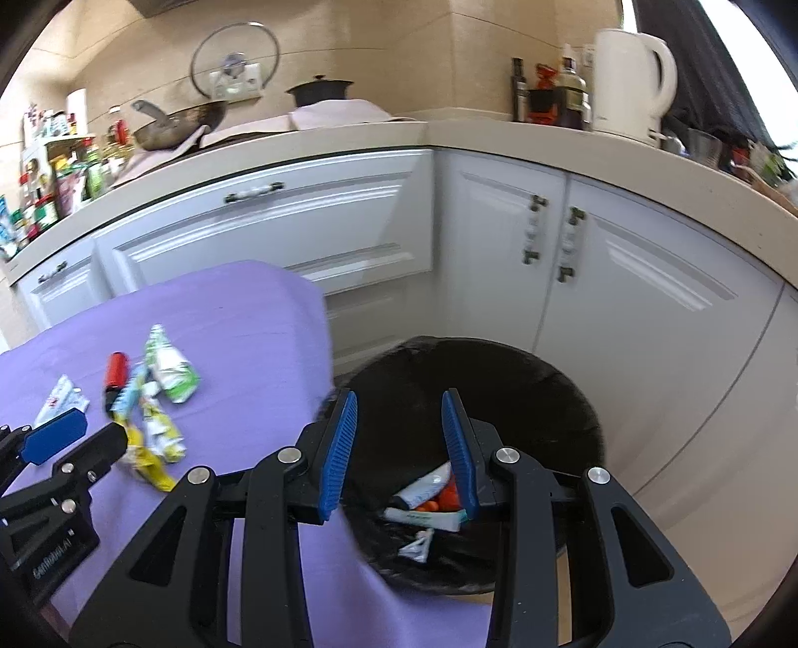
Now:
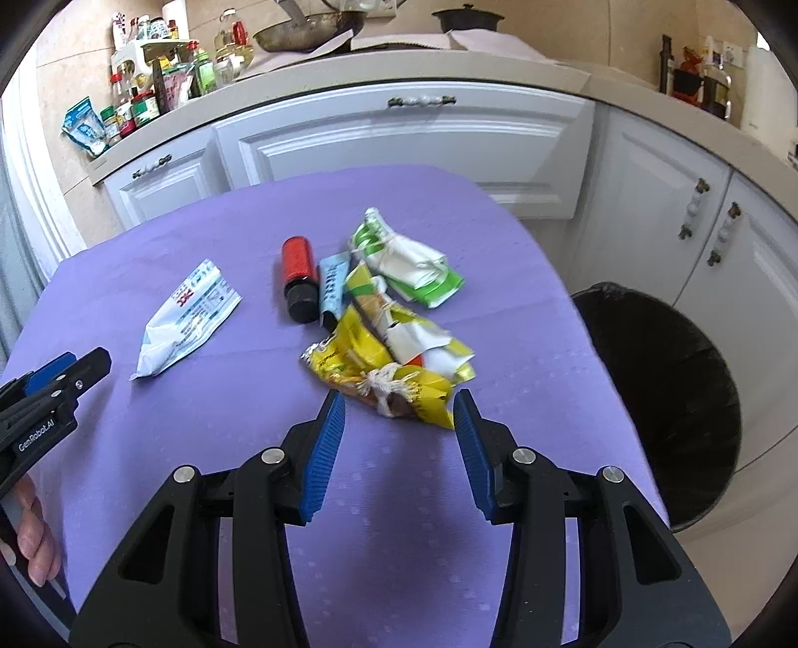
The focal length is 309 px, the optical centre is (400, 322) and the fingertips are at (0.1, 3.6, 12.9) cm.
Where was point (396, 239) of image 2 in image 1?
[159, 350]
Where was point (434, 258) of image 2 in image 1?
[176, 364]
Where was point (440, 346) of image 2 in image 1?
[161, 433]
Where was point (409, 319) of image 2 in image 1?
[156, 414]
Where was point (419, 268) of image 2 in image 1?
[167, 373]
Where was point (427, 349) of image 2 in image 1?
[153, 436]
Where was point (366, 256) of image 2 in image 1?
[148, 365]
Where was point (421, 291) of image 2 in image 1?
[173, 391]
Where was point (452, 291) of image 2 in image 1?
[193, 388]
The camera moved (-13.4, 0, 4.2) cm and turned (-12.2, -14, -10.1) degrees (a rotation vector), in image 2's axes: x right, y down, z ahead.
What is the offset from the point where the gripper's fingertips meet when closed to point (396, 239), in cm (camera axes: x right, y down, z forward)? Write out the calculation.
Match in image 1: (159, 350)
Lens distortion: too large to triangulate
Depth by eye ≈ 18.5 cm
Right of the camera = (x - centre x) * depth / focal length = (396 - 400) * 18.5 / 309 = -0.2 cm
Down from the camera = (y - centre y) * depth / focal length = (239 - 322) * 18.5 / 309 = -5.0 cm
Offset = (right, down, depth) - fingertips = (-0.2, -5.0, 18.5) - (0.1, 3.6, 12.9) = (-0.3, -8.6, 5.6) cm
Between the fingers? no
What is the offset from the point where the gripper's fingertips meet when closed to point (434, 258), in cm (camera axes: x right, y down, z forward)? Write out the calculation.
Match in image 1: (176, 364)
Lens distortion: too large to triangulate
Depth by eye ≈ 17.4 cm
Right of the camera = (x - centre x) * depth / focal length = (434 - 400) * 17.4 / 309 = 1.9 cm
Down from the camera = (y - centre y) * depth / focal length = (258 - 322) * 17.4 / 309 = -3.6 cm
Offset = (right, down, depth) - fingertips = (1.9, -3.6, 17.4) - (0.1, 3.6, 12.9) = (1.8, -7.2, 4.5) cm
Between the fingers? no
